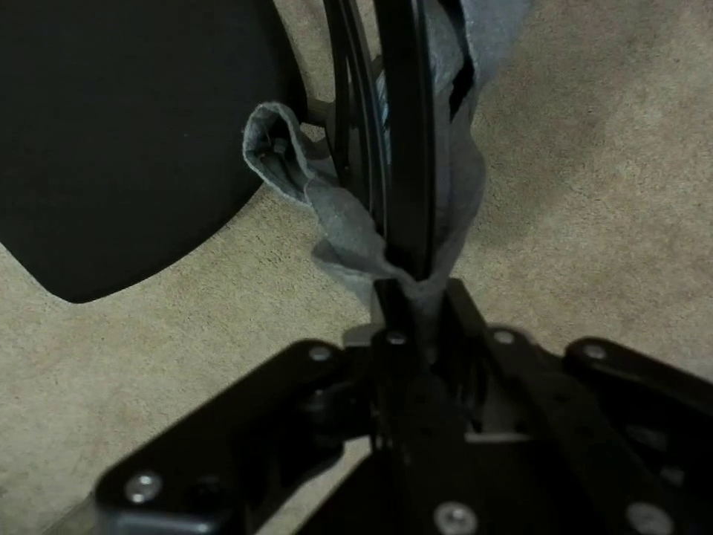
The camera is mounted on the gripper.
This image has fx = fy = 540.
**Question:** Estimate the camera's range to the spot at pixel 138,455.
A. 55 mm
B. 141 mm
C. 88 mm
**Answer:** C. 88 mm

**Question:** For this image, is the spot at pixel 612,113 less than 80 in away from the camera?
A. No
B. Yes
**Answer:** B. Yes

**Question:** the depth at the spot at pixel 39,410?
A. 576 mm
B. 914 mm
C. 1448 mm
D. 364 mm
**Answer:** C. 1448 mm

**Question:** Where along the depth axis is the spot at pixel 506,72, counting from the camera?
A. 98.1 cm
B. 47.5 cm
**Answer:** A. 98.1 cm

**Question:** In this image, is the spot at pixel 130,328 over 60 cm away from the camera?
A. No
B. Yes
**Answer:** B. Yes

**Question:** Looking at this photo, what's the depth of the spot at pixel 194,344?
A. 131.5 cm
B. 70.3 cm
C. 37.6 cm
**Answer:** A. 131.5 cm

